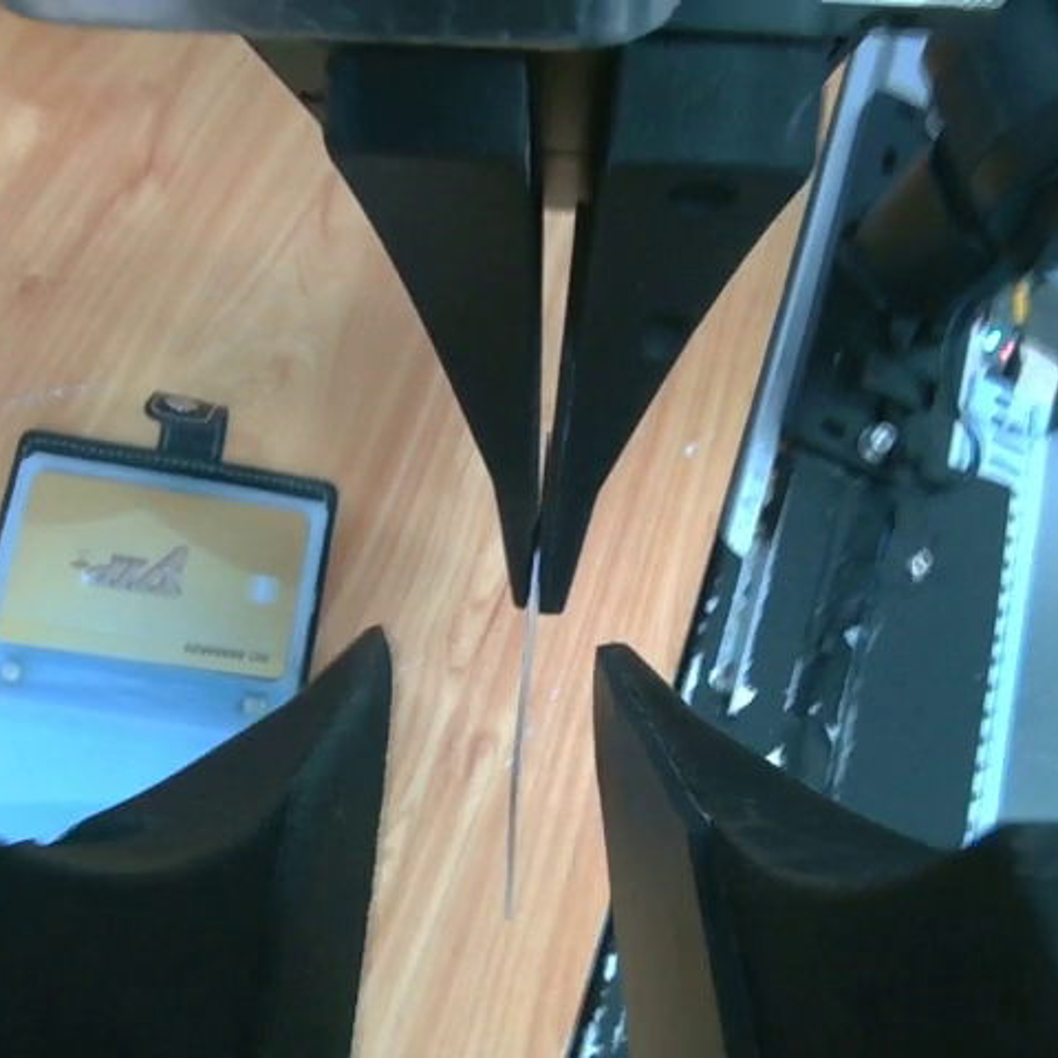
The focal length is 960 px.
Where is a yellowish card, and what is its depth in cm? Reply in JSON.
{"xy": [153, 574], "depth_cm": 29.2}
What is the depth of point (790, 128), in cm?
9.4
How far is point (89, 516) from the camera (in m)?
0.292
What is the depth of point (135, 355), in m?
0.327
